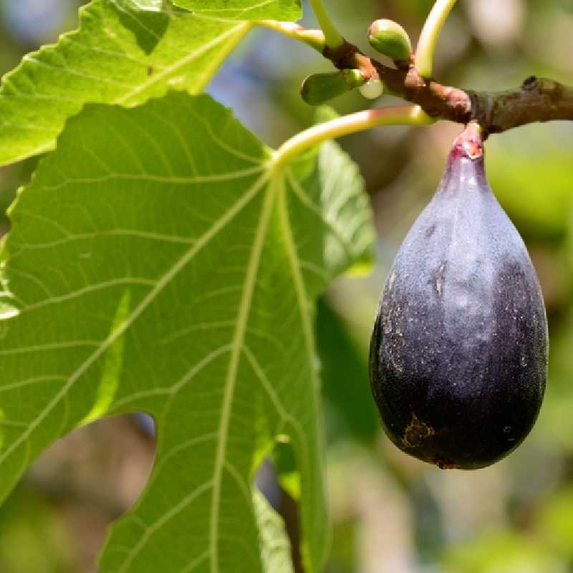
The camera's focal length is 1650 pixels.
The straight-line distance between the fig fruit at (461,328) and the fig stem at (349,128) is 6.9 centimeters.
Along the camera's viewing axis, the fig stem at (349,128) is 39.0 centimeters out.
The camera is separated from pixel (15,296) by 41.3 centimeters.
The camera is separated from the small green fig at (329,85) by 36.1 centimeters.
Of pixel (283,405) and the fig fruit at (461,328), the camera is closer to the fig fruit at (461,328).
